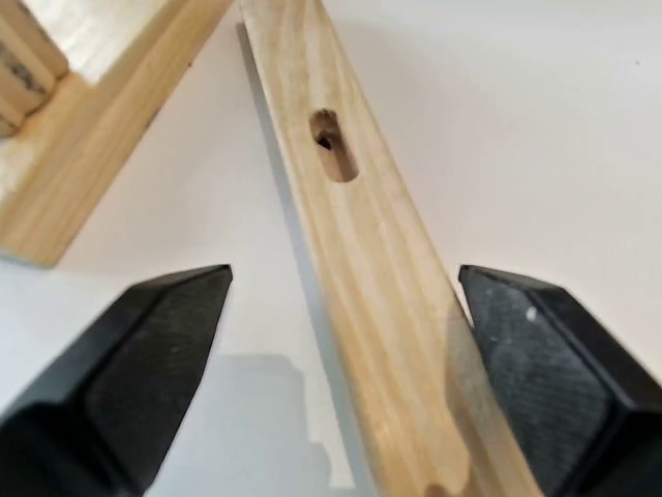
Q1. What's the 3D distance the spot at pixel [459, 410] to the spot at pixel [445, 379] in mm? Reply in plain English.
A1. roughly 8 millimeters

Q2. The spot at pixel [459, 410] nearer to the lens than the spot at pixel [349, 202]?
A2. Yes

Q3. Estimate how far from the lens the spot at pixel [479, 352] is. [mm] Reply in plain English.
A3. About 86 millimeters.

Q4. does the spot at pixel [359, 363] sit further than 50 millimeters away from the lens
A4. Yes

